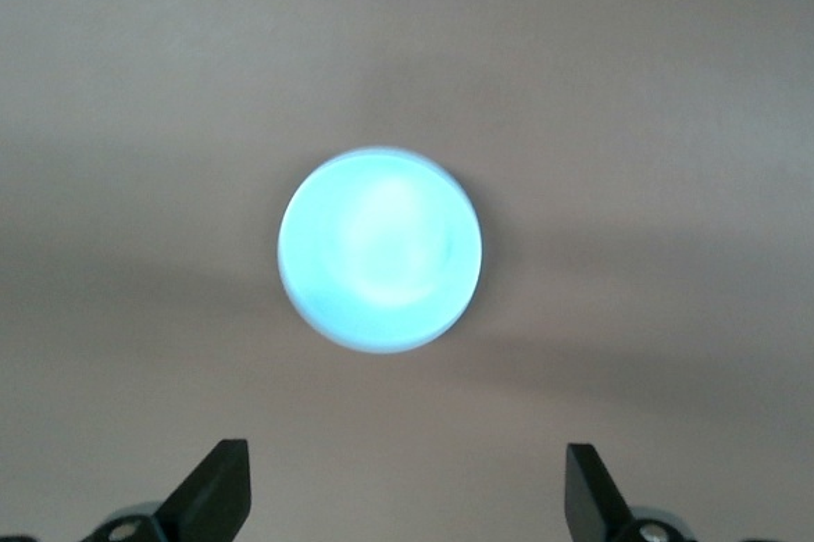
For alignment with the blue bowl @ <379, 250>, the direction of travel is left.
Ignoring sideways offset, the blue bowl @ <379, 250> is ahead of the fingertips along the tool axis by 18.7 cm.
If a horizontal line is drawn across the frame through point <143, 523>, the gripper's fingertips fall above it.
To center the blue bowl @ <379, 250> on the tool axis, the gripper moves 3.1 cm left and 4.4 cm up.
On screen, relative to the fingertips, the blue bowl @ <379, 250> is higher.
